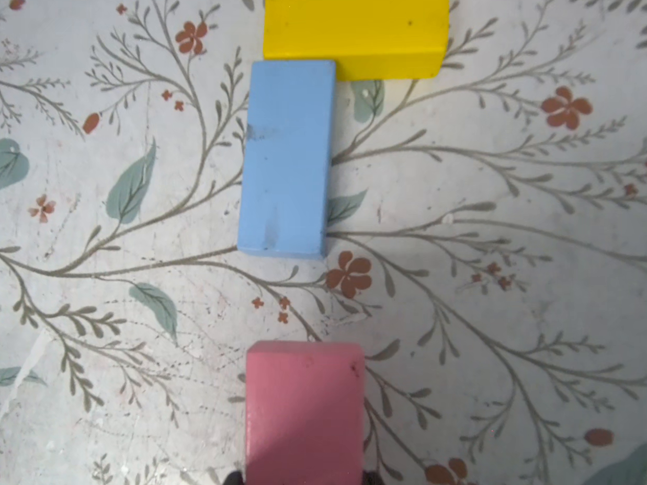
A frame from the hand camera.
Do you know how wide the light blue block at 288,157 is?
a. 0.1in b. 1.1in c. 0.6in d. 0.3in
b
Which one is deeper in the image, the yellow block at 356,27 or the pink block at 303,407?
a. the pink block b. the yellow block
b
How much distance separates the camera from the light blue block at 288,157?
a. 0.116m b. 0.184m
a
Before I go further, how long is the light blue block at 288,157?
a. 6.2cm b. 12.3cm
a
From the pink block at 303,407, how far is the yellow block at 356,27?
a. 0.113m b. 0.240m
a
